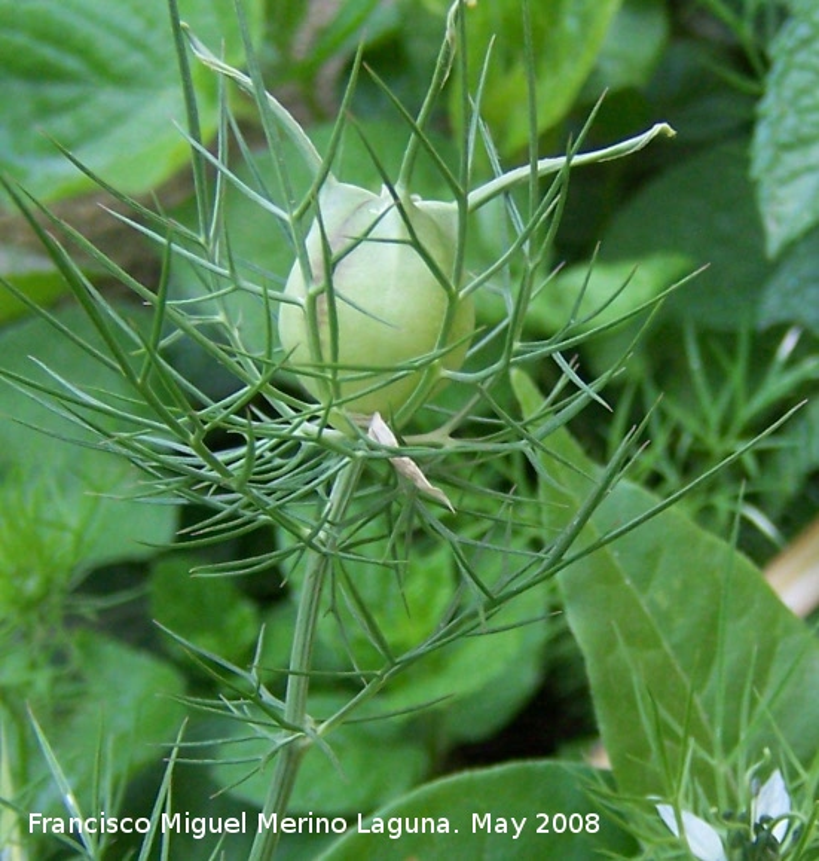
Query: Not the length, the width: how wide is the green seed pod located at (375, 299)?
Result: The width across the green seed pod located at (375, 299) works out to 20 mm.
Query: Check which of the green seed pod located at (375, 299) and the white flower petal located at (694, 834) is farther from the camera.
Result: In terms of distance to the camera, between the green seed pod located at (375, 299) and the white flower petal located at (694, 834) the larger belongs to the white flower petal.
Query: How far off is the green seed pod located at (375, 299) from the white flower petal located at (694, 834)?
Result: Straight-line distance, the white flower petal located at (694, 834) to the green seed pod located at (375, 299): 83 mm.
